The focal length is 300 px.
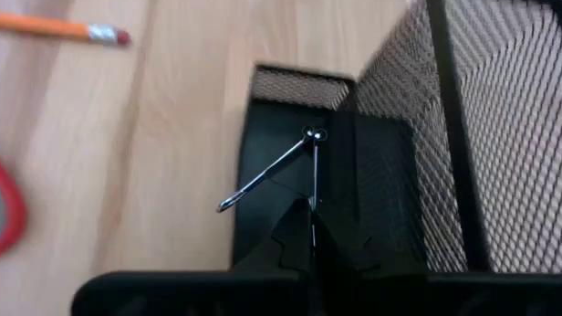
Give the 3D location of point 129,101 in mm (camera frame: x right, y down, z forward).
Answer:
(-84, -31, 163)

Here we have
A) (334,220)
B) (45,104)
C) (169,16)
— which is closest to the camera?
(334,220)

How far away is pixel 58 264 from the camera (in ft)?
0.431

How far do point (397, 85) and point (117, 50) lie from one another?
0.156 m

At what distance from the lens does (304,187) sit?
16.4 cm

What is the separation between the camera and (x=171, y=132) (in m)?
0.162

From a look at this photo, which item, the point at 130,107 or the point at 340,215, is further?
the point at 130,107

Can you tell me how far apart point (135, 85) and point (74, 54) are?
0.126ft

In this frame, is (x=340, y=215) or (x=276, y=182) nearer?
(x=340, y=215)

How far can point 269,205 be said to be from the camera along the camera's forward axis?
0.516 ft

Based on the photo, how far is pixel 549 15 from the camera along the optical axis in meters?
0.103

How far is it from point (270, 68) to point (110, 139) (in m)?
0.091

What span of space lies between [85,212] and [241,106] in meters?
0.097

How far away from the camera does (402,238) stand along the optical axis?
0.531 feet

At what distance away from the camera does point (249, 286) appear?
0.034 meters

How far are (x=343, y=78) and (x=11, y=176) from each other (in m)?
0.168

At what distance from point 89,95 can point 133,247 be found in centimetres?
8.6

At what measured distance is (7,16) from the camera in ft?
0.522

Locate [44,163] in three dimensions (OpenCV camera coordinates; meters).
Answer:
(-0.117, 0.003, 0.144)

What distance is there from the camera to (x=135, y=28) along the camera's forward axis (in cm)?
17.8

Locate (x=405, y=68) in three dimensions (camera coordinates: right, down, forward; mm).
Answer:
(49, -35, 116)

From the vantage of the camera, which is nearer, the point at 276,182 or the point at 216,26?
the point at 276,182

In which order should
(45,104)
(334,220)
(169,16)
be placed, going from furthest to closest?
(169,16) > (45,104) > (334,220)
